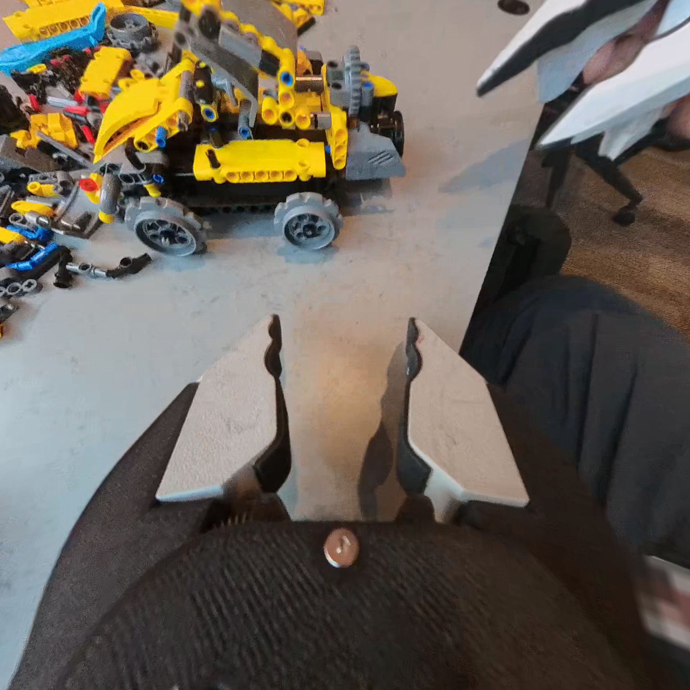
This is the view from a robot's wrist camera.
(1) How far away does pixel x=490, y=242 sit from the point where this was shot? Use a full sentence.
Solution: Pixel x=490, y=242 has a depth from the camera of 200mm.
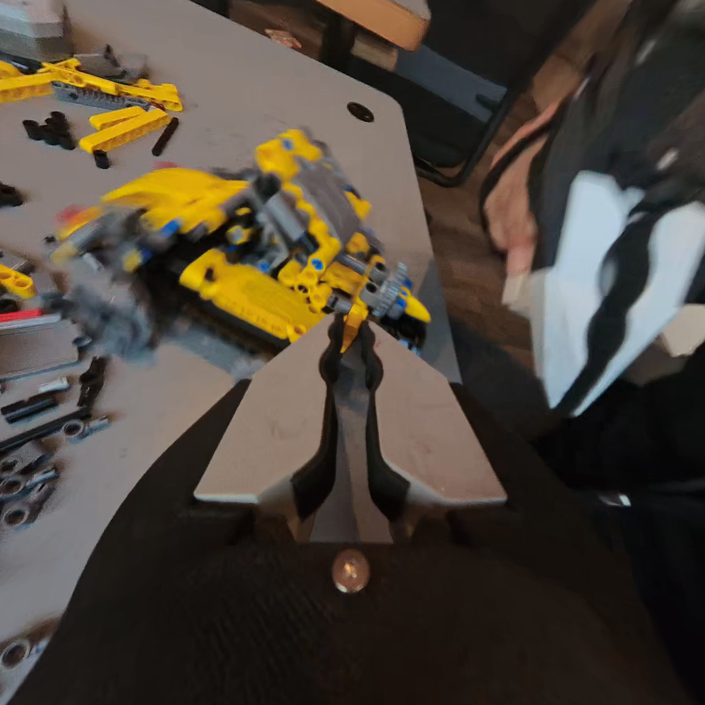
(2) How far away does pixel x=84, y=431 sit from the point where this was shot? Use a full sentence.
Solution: Pixel x=84, y=431 has a depth from the camera of 137mm.
